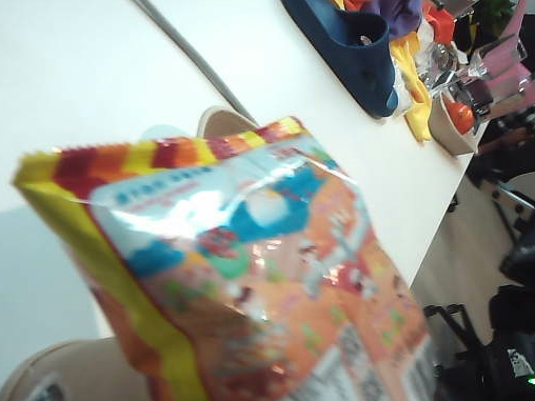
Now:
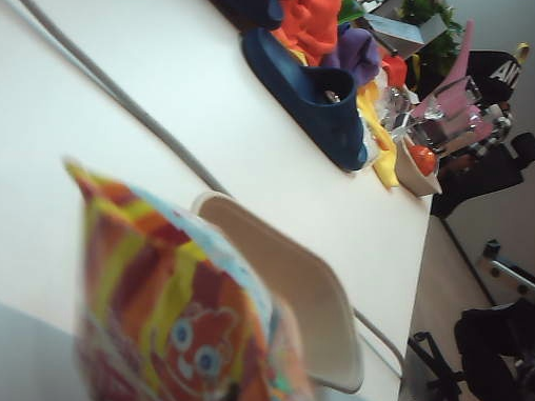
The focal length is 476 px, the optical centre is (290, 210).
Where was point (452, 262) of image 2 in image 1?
[498, 240]
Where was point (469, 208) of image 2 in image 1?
[522, 186]
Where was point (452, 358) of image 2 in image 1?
[484, 332]
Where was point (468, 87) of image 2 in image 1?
[517, 47]
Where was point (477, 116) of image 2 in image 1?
[527, 79]
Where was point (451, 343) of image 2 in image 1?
[484, 317]
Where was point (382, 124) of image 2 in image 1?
[421, 78]
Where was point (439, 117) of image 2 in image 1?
[482, 74]
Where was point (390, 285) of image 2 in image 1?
[405, 226]
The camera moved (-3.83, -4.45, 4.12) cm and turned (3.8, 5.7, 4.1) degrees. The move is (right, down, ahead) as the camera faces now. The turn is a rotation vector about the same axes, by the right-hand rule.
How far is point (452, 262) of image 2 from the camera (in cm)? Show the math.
Match in image 1: (498, 240)
Lens distortion: small
Without the rotation = (498, 240) rotated by (-3.8, -5.7, -4.1) degrees = (447, 257)
Disparity in x = 447 - 452 = -5 px, too small to triangulate
Depth: about 489.3 cm
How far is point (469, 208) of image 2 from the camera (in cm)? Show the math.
Match in image 1: (522, 186)
Lens distortion: small
Without the rotation = (522, 186) rotated by (-3.8, -5.7, -4.1) degrees = (464, 204)
Disparity in x = 464 - 469 = -5 px, too small to triangulate
Depth: about 510.2 cm
